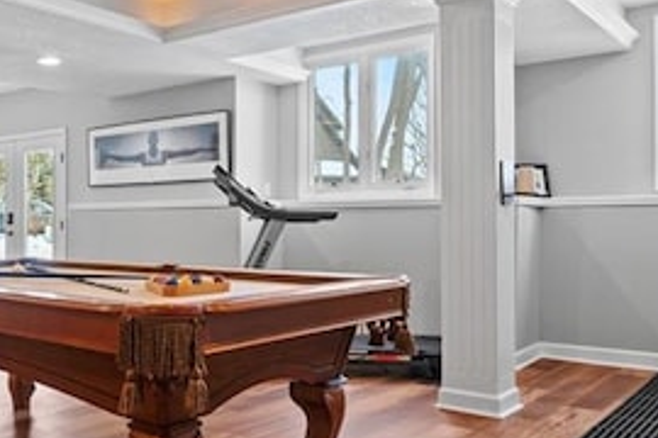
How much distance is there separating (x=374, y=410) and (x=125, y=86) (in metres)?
3.86

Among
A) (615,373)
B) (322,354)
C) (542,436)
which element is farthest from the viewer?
(615,373)

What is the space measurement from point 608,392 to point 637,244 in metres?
1.28

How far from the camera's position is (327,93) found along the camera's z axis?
6408mm

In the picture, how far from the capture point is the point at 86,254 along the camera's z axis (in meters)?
7.14

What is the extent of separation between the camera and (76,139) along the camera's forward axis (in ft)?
24.0

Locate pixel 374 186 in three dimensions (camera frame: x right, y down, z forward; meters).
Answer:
(0.32, -0.27, 6.16)

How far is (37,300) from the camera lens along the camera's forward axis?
6.53 feet

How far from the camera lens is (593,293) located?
5.68m

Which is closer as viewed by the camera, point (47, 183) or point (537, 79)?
point (537, 79)

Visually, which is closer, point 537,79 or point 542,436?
point 542,436

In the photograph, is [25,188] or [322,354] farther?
[25,188]

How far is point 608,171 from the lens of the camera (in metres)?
5.73

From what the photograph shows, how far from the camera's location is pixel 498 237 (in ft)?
13.3

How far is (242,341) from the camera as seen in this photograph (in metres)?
2.04

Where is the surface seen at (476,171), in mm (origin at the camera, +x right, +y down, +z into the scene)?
(740, -251, 4127)

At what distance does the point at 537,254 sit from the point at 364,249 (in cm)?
124

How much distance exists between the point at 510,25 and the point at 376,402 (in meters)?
2.18

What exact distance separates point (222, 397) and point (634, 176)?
4.29 metres

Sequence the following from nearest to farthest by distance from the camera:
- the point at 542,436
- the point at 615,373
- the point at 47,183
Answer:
the point at 542,436
the point at 615,373
the point at 47,183

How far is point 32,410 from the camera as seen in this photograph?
146 inches

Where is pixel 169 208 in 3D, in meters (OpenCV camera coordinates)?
(-1.45, -0.10, 6.54)

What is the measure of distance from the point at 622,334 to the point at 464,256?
201 cm
